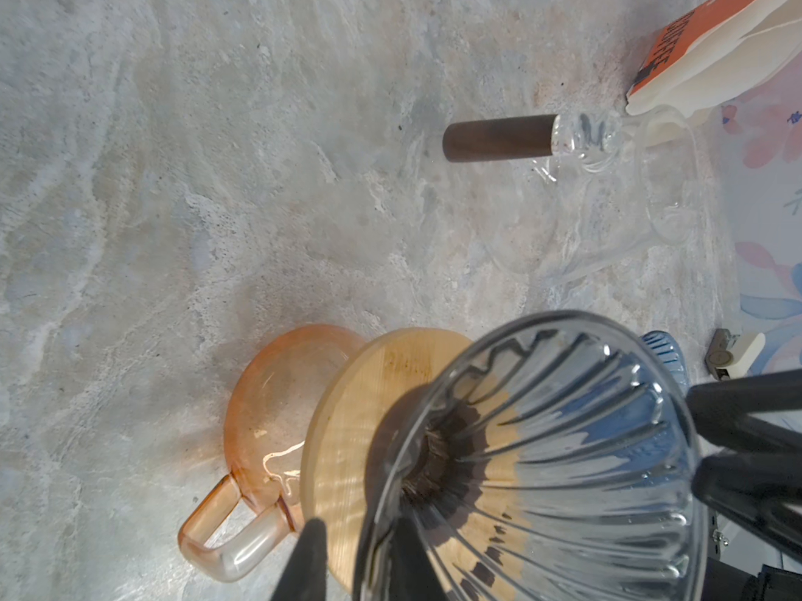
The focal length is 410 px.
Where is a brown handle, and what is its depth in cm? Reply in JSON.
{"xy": [516, 138], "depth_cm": 22.7}
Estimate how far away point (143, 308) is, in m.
0.199
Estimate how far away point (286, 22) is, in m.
0.235
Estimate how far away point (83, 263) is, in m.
0.186
